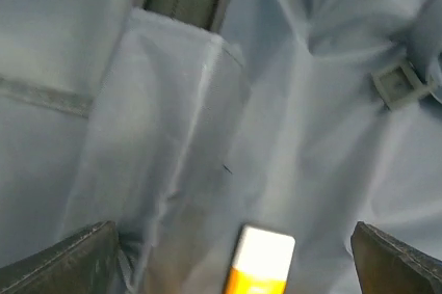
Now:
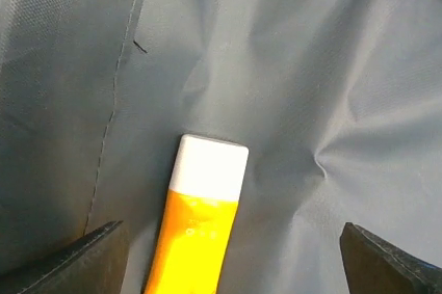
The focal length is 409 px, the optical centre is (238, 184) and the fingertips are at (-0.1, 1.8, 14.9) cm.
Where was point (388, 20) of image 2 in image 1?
[400, 142]
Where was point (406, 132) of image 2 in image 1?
[421, 225]
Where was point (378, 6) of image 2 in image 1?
[391, 133]
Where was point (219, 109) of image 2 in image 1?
[272, 207]
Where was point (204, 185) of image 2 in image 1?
[259, 264]
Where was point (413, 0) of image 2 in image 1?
[419, 128]
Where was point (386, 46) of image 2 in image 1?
[399, 161]
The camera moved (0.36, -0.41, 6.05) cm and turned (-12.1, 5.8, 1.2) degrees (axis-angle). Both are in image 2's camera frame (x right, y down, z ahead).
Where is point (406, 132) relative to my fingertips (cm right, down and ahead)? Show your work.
Match in image 1: (421, 225)
Lens distortion: small
With the camera's turn undone = (421, 225) rotated by (12.1, -5.8, -1.2) degrees = (373, 135)
Shift in x = 373 − 406 = -33 px
Pixels from centre = 373 − 238 = 135 px
Depth = (focal length × move right − pixels from centre × move ahead) / shift = (409 × 0.36 − 135 × 6.05) / (-33) = (147.24 − 816.75) / (-33) = -669.51 / (-33) = 20.3 cm
Right of the camera = (x − centre x) × depth / focal length = (406 − 238) × 20.3 / 409 = 8.3 cm
Down from the camera = (y − centre y) × depth / focal length = (132 − 184) × 20.3 / 409 = -2.6 cm
From the fingertips = (right, down, depth) − fingertips = (8.3, -2.6, 20.3) − (-0.1, 1.8, 14.9) = (8.4, -4.4, 5.4) cm
Is that point where the fingertips would close? no
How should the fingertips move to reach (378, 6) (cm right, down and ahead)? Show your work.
Match in image 1: (391, 133)
Lens distortion: small
With the camera's turn undone = (391, 133) rotated by (12.1, -5.8, -1.2) degrees = (350, 42)
Shift in y = 42 − 6 = 36 px
Pixels from centre = 42 − 184 = -142 px
Depth = (focal length × move down − pixels from centre × move ahead) / shift = (409 × (-0.41) − (-142) × 6.05) / 36 = (-167.69 − (-859.1)) / 36 = 691.41 / 36 = 19.2 cm
Right of the camera = (x − centre x) × depth / focal length = (378 − 238) × 19.2 / 409 = 6.6 cm
Down from the camera = (y − centre y) × depth / focal length = (6 − 184) × 19.2 / 409 = -8.4 cm
From the fingertips = (right, down, depth) − fingertips = (6.6, -8.4, 19.2) − (-0.1, 1.8, 14.9) = (6.7, -10.2, 4.3) cm
Is that point where the fingertips would close? no
